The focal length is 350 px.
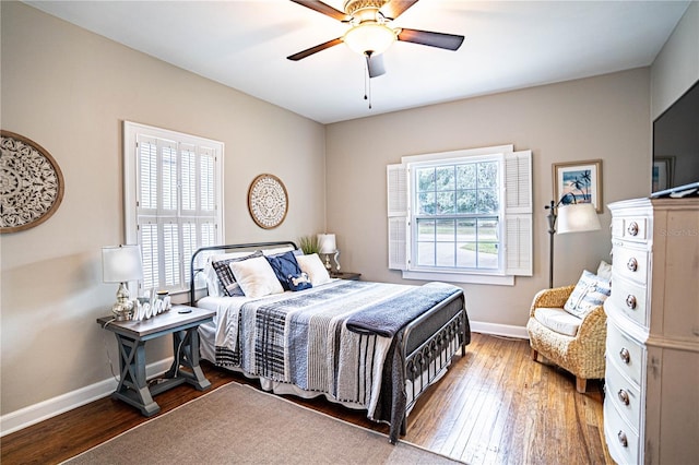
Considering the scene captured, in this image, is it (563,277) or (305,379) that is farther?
(563,277)

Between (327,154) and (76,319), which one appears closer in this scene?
(76,319)

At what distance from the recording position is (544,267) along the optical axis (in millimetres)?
3875

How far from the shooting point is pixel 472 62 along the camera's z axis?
3.28 metres

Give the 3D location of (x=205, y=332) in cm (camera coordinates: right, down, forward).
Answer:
(-132, 92, 319)

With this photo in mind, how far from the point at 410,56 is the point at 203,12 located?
173cm

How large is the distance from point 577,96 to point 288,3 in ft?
10.2

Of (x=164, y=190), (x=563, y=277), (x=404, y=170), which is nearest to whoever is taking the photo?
(x=164, y=190)

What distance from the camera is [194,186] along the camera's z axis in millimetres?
3455

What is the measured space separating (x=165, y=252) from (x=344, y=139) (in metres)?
2.98

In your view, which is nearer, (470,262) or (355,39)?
(355,39)

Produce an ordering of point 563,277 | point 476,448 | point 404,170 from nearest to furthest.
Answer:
point 476,448
point 563,277
point 404,170

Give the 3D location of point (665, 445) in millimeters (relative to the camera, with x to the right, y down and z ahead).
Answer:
(1379, 931, 1514)

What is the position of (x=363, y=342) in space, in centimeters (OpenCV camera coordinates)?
(9, 72, 228)

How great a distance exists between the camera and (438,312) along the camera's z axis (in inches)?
111

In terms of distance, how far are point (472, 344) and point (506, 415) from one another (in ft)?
4.79

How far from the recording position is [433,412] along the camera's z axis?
8.09 ft

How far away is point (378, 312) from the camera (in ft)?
8.18

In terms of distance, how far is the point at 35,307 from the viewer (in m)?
2.41

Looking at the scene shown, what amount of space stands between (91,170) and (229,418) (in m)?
2.14

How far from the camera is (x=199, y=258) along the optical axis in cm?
349

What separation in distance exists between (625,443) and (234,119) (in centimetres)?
414

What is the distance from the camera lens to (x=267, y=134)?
14.2 ft
